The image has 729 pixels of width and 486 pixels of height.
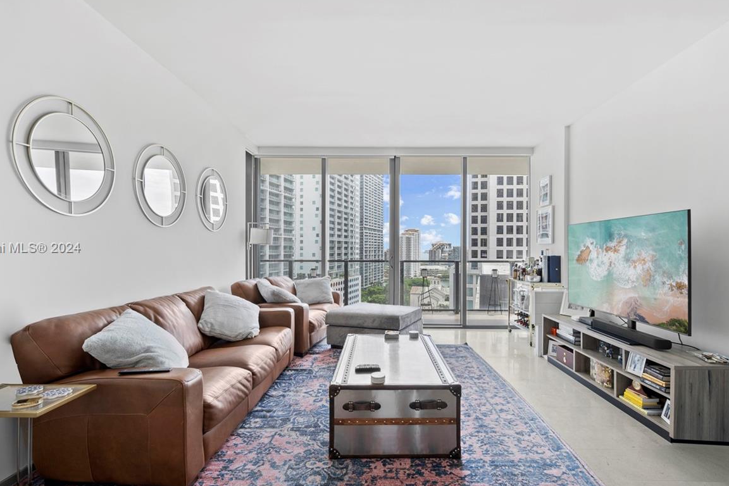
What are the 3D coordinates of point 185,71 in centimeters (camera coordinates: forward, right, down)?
(395, -156, -150)

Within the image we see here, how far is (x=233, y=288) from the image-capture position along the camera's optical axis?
5.24m

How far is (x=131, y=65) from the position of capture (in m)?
3.37

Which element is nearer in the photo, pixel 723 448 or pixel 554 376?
pixel 723 448

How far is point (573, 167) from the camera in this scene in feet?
17.1

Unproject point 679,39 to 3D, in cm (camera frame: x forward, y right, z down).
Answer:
(307, 226, -146)

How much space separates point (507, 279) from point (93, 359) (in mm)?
5437

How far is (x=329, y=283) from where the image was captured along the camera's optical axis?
618 centimetres

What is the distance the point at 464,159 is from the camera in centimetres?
673

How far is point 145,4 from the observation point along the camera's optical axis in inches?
112

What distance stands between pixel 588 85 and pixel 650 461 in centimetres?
318

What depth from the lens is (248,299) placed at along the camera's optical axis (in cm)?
522

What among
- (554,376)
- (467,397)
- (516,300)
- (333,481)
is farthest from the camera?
(516,300)

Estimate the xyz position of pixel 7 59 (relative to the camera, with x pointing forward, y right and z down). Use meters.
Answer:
(2.26, -1.75, -0.90)

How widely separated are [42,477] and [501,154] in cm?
622

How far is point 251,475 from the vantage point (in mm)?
2330

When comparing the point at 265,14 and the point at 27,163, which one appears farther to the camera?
the point at 265,14

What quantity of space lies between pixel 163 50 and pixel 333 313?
305cm

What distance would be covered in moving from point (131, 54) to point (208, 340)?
2.29 m

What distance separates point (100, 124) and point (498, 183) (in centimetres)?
541

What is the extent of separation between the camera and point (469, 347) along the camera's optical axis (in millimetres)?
5242

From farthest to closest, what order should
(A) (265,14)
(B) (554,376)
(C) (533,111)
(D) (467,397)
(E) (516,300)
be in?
(E) (516,300) → (C) (533,111) → (B) (554,376) → (D) (467,397) → (A) (265,14)

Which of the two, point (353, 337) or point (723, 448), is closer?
point (723, 448)
